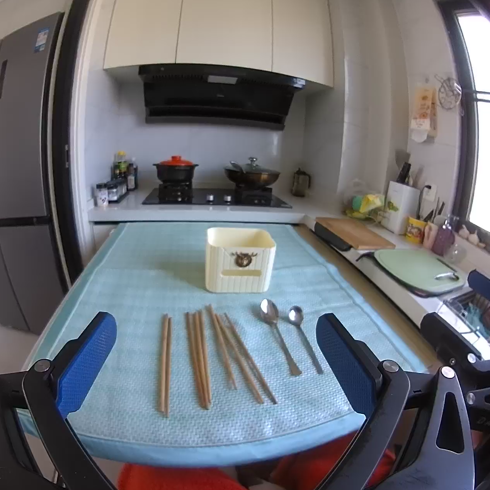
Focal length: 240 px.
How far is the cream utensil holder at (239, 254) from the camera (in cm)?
56.5
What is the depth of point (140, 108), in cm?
131.0
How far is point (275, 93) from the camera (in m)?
1.17
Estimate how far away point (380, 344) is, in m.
0.40
